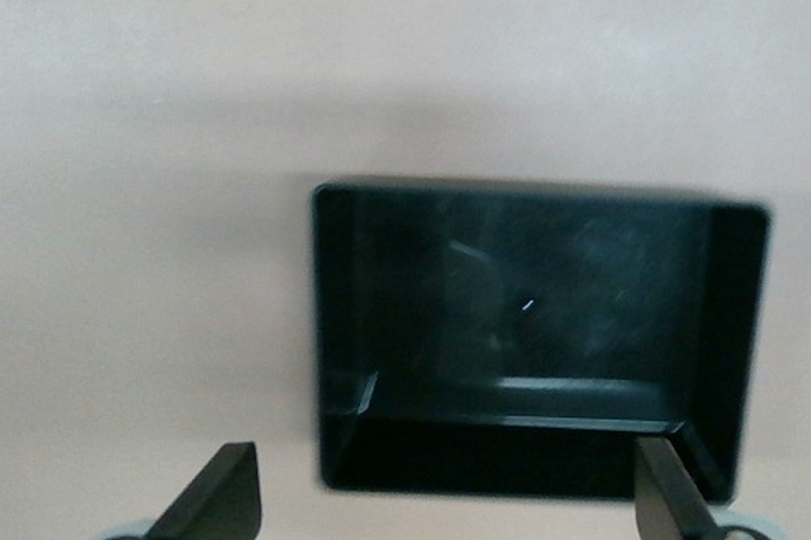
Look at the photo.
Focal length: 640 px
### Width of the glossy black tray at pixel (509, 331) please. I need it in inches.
About 9.8 in.

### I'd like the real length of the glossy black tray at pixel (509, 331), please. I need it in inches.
About 14.2 in.

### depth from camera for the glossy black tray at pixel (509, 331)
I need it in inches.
About 21.5 in.

